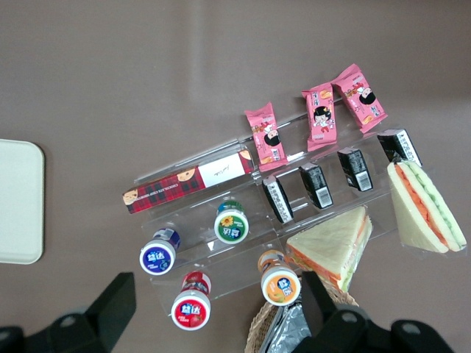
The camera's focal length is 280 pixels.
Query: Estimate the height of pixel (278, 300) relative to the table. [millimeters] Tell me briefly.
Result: Pixel (278, 300) is 231 mm above the table.
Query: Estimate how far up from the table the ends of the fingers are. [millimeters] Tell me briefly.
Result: To bring its tips level with the table, the hand must descend 456 mm.
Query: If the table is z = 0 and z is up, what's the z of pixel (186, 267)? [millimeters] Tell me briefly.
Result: Relative to the table, the height of pixel (186, 267) is 91 mm.
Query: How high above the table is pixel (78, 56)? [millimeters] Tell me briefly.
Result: Measured up from the table, pixel (78, 56) is at 0 mm.
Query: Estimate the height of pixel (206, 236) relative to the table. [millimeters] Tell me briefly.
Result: Measured up from the table, pixel (206, 236) is at 36 mm.
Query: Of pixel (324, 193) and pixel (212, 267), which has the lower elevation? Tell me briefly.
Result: The one that's lower is pixel (212, 267).
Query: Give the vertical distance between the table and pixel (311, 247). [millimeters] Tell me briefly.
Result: Relative to the table, the height of pixel (311, 247) is 199 mm.
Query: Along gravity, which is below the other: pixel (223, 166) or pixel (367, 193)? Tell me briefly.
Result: The one that's lower is pixel (223, 166).
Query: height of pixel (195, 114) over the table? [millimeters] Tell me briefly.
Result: Measured up from the table, pixel (195, 114) is at 0 mm.
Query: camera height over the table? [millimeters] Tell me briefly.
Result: The camera is 603 mm above the table.
